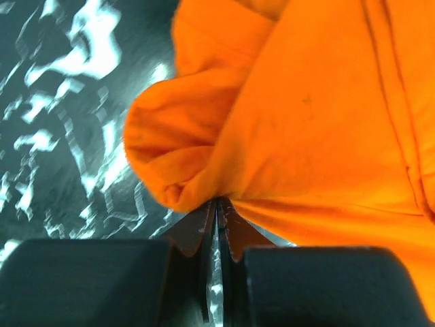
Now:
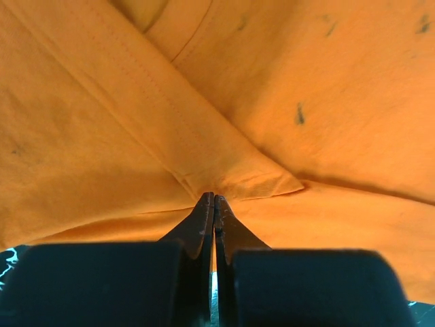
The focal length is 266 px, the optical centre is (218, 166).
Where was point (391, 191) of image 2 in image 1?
out of view
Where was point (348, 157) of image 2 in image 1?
out of view
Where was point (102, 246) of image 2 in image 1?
on the gripper
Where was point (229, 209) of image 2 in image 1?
on the gripper
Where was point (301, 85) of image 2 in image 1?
out of view
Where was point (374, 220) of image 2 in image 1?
out of view
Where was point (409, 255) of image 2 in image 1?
on the gripper
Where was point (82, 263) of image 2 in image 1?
on the gripper
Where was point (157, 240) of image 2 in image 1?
on the gripper
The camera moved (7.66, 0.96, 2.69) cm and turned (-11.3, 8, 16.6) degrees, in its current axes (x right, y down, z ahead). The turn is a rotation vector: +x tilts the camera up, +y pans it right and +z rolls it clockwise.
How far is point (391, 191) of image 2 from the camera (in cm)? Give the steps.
In image 1: out of view, so can't triangulate
Estimated depth: about 20.1 cm
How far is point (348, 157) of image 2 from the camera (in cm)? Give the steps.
In image 1: out of view, so can't triangulate
Estimated depth: about 17.5 cm
